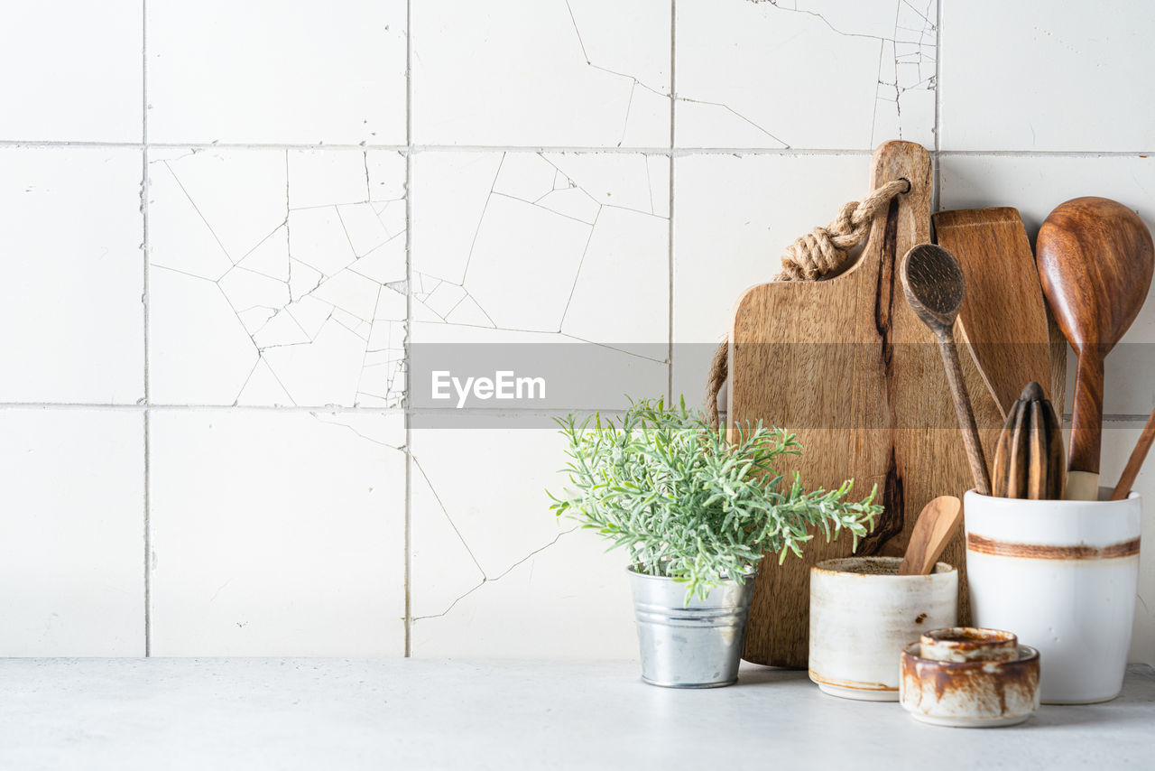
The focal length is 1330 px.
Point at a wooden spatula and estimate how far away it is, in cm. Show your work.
Pixel: (999, 300)
Edges: (976, 209), (1009, 413)
Span in the image = sqrt((1009 - 976)**2 + (413 - 209)**2) = 207 px
Real span ~ 14.7 cm
Depth = focal length * real span / span in the image = 1330 * 14.7 / 207 = 94.4 cm
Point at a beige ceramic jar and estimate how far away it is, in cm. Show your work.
Pixel: (873, 622)
Edges: (809, 677), (941, 561)
Span in the image = sqrt((941 - 809)**2 + (677 - 561)**2) = 176 px
Real span ~ 11.4 cm
Depth = focal length * real span / span in the image = 1330 * 11.4 / 176 = 86.1 cm
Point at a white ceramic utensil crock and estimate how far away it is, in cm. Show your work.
Pixel: (1058, 585)
Edges: (1017, 499), (1112, 698)
Span in the image = sqrt((1112 - 1017)**2 + (698 - 499)**2) = 221 px
Real span ~ 14.3 cm
Depth = focal length * real span / span in the image = 1330 * 14.3 / 221 = 86.1 cm
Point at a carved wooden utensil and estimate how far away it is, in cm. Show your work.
Pixel: (939, 316)
Edges: (923, 244), (985, 494)
Span in the image = sqrt((985 - 923)**2 + (494 - 244)**2) = 258 px
Real span ~ 17.2 cm
Depth = focal length * real span / span in the image = 1330 * 17.2 / 258 = 88.7 cm
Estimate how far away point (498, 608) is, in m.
0.986
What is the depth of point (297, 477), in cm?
98.6
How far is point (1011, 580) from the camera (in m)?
0.860
